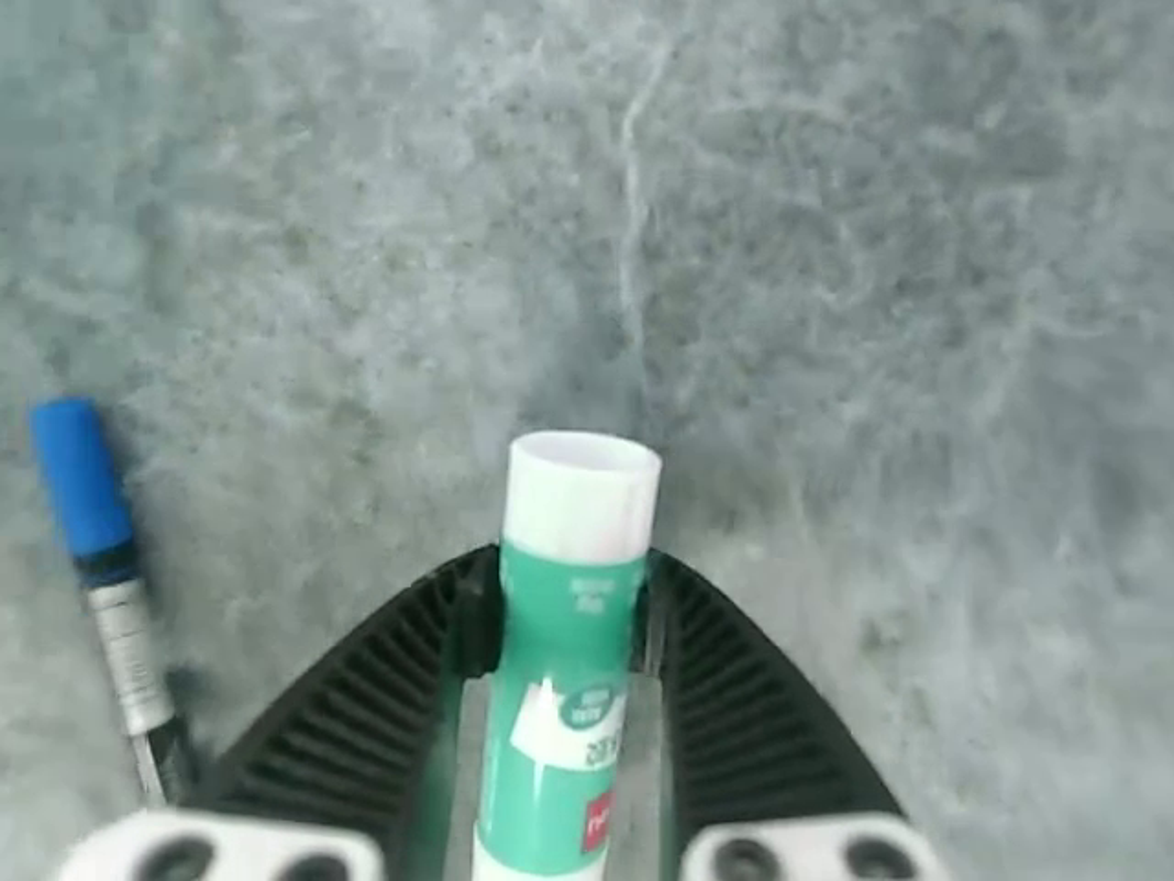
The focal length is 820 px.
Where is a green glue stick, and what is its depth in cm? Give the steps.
Pixel: (580, 494)
Endpoints: (501, 653), (627, 665)
Span in the image = √((627 − 501)² + (665 − 653)²) = 127 px
Physical span ≈ 1.8 cm
Distance from the camera = focal length × physical span ÷ span in the image = 820 × 1.8 ÷ 127 = 11.6 cm
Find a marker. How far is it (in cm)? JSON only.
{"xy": [79, 472], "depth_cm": 13.9}
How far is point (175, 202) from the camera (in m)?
0.130
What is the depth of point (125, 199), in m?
0.131
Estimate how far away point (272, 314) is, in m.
0.133
